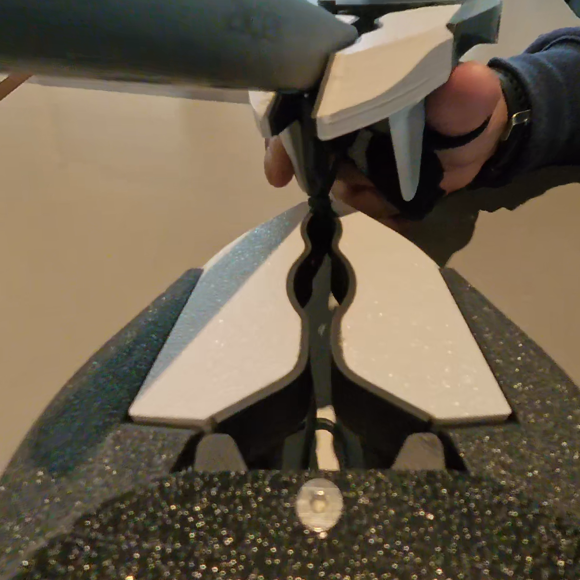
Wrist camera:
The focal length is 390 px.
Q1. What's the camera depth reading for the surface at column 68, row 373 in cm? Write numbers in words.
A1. twenty centimetres

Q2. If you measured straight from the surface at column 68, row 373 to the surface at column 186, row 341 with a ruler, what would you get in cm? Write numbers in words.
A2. fifteen centimetres

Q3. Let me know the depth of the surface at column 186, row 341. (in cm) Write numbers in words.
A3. eight centimetres

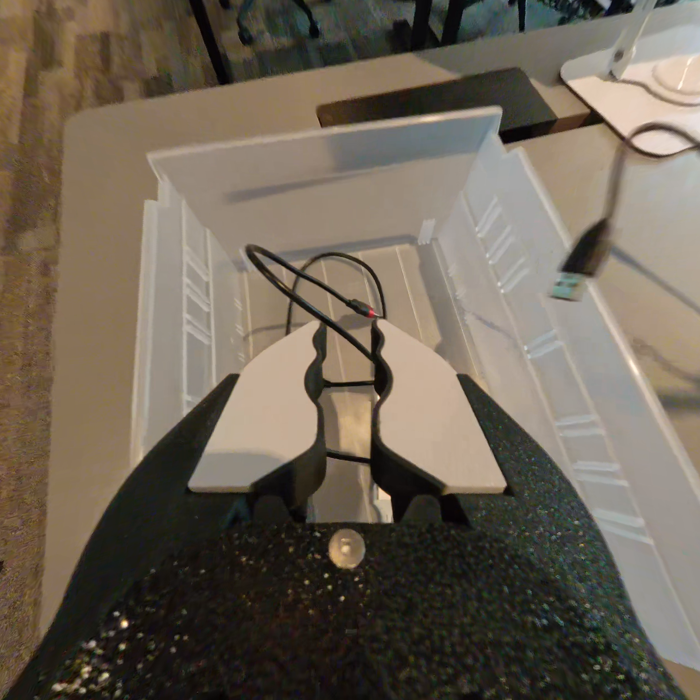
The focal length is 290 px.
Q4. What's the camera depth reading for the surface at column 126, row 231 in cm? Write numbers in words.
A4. twenty-eight centimetres

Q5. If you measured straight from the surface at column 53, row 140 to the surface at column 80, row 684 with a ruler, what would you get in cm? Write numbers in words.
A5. two hundred twenty-two centimetres

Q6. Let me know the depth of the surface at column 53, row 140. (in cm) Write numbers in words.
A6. one hundred forty-one centimetres

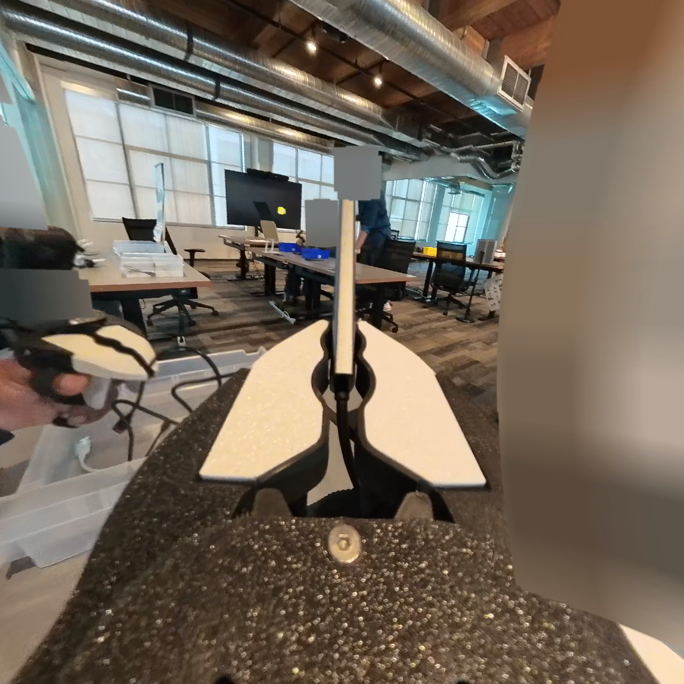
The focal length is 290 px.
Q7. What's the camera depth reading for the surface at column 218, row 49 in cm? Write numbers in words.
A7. three hundred forty-eight centimetres

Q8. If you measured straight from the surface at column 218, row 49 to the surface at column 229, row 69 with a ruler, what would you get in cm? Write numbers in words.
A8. twenty-two centimetres

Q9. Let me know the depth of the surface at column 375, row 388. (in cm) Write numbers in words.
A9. nine centimetres

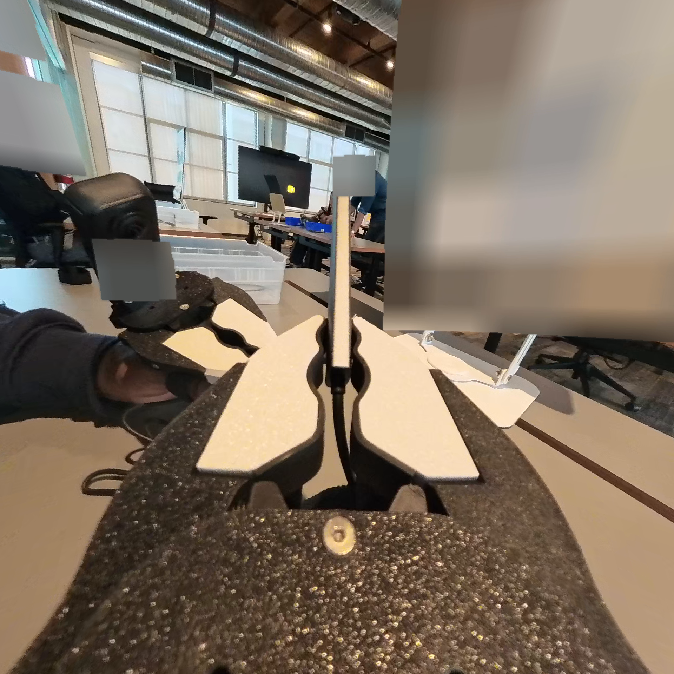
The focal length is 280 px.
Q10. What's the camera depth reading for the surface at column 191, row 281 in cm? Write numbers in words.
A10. twenty-four centimetres

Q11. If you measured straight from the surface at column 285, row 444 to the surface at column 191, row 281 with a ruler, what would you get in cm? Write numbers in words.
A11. twenty-one centimetres

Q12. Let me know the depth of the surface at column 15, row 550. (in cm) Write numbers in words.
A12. sixteen centimetres

